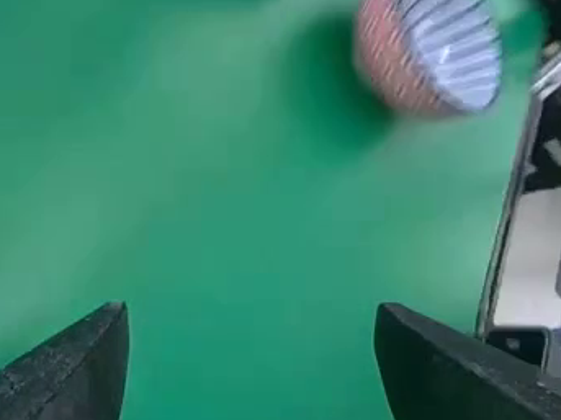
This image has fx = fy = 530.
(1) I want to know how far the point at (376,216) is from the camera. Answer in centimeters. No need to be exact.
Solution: 37 cm
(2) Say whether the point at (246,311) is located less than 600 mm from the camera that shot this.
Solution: Yes
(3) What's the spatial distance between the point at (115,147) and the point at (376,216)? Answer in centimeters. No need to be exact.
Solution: 19 cm
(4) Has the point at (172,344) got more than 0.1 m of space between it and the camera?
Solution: Yes
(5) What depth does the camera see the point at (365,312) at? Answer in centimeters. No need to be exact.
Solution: 34 cm
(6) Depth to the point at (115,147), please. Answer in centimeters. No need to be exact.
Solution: 25 cm
